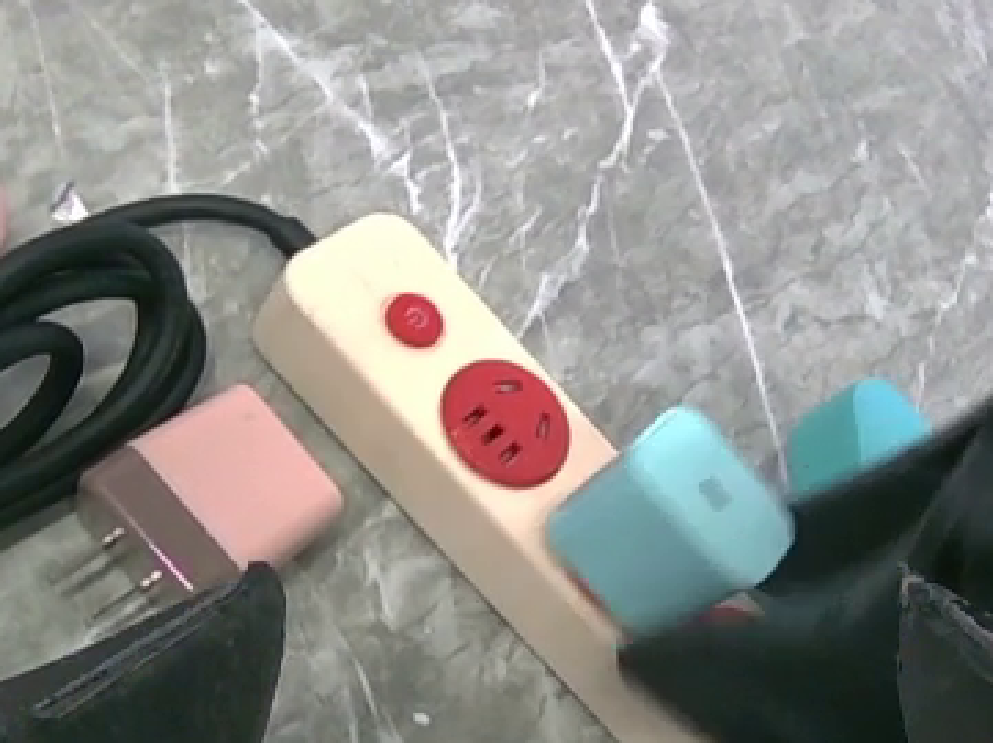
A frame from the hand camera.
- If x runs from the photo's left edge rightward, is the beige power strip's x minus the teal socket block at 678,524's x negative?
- Yes
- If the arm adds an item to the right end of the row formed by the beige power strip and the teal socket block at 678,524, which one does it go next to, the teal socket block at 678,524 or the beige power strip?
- The teal socket block
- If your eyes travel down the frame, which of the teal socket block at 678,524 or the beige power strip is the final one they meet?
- The teal socket block
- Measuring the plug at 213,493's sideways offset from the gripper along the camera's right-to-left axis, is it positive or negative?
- Positive
